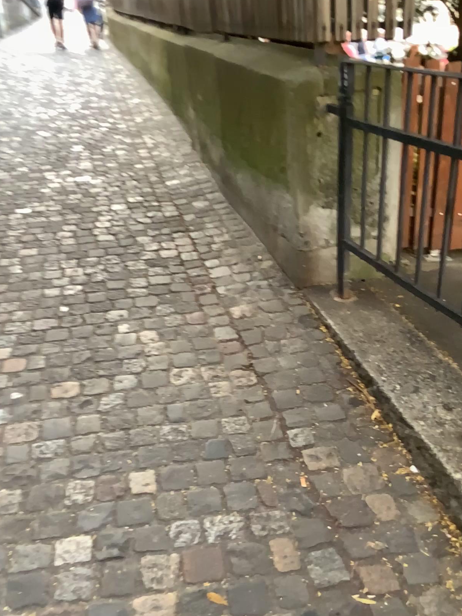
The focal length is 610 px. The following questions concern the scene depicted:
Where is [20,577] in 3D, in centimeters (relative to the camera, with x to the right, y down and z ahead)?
(-53, 68, 150)

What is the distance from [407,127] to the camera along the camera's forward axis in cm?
251

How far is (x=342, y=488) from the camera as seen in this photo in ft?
5.76

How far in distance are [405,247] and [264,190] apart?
32.0 inches

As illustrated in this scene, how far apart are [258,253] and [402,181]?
0.88 m

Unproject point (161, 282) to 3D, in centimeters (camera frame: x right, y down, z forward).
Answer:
(-34, -13, 297)

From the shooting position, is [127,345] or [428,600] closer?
[428,600]

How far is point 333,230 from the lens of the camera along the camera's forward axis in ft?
8.62

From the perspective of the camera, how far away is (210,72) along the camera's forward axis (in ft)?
12.3

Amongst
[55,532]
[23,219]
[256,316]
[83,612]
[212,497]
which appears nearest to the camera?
[83,612]

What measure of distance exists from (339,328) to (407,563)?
110 centimetres

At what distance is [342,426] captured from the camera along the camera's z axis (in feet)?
6.56

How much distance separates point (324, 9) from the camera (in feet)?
8.04

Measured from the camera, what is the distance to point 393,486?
176 cm

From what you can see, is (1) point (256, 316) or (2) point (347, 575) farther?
(1) point (256, 316)

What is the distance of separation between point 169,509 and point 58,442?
0.47 meters

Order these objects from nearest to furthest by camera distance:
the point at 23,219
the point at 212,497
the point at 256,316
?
the point at 212,497, the point at 256,316, the point at 23,219

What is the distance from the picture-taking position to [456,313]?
2.04 metres

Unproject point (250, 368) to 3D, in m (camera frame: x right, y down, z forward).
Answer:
(0.07, 0.23, 2.31)

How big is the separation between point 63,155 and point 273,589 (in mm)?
4257

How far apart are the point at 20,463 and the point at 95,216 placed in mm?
2200

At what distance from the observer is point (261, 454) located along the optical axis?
74.5 inches

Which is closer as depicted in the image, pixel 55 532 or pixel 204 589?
pixel 204 589
